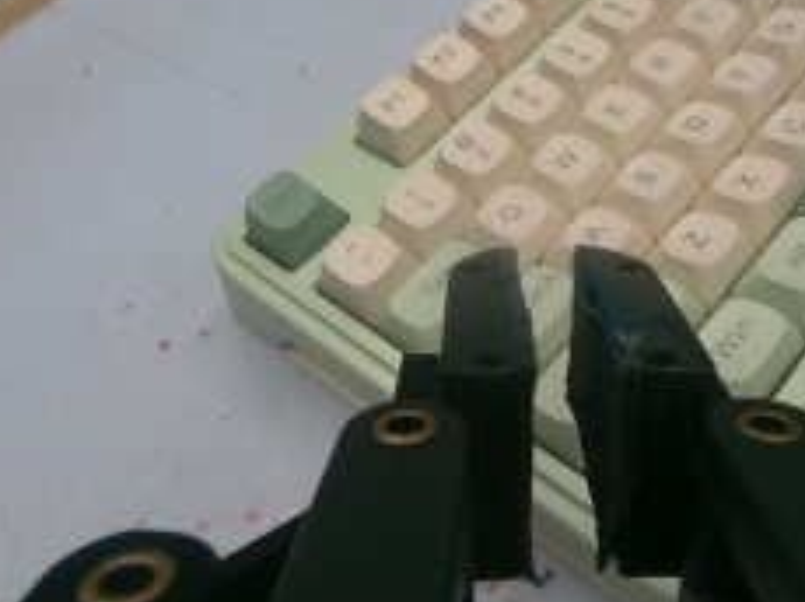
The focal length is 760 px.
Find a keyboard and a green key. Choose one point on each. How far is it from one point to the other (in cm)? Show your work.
Keyboard: pixel (757, 113), depth ~ 17.2 cm
Green key: pixel (295, 215), depth ~ 17.2 cm
Difference in the image plane ~ 10.7 cm
Depth difference = 17.2 - 17.2 = 0.0 cm
Straight-line distance = sqrt(difference in the image plane**2 + depth difference**2) = sqrt(10.7**2 + 0.0**2) = 10.7 cm
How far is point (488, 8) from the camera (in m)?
0.20
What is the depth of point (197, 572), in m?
0.06
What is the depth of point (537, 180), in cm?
17.1
